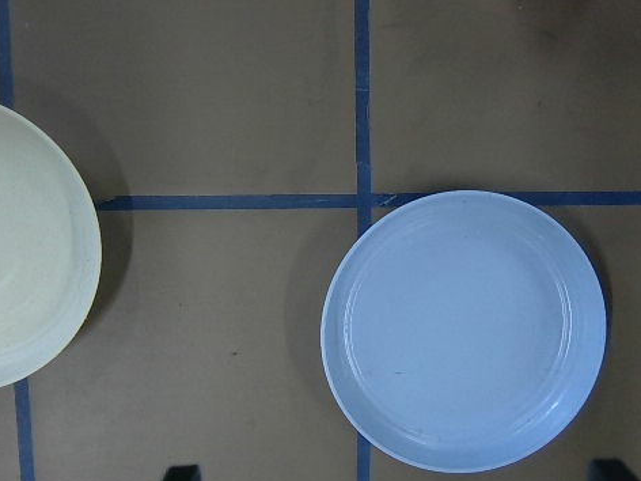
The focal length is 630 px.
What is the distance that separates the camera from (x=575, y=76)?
43.9 cm

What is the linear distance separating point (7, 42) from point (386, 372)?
35.1 cm

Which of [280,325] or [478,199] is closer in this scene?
[478,199]

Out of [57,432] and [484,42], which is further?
[57,432]

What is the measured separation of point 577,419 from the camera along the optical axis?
0.466m

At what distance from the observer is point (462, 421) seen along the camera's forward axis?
18.18 inches

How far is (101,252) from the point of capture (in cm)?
43.0

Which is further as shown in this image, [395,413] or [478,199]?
[395,413]

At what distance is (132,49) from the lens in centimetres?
43.9

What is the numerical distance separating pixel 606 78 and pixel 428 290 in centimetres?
19.7

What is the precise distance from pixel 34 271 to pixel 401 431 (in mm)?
286

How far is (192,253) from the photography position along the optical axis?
1.488 ft

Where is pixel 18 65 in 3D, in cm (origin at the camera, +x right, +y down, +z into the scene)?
(-20.7, -12.0, 44.1)

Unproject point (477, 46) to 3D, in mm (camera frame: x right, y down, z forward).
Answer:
(110, -136, 437)

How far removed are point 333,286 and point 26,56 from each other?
26.4cm

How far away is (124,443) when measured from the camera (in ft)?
1.539

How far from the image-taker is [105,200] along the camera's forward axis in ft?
1.474

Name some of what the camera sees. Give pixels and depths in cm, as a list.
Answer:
- light blue plate (463, 332): 45.6 cm
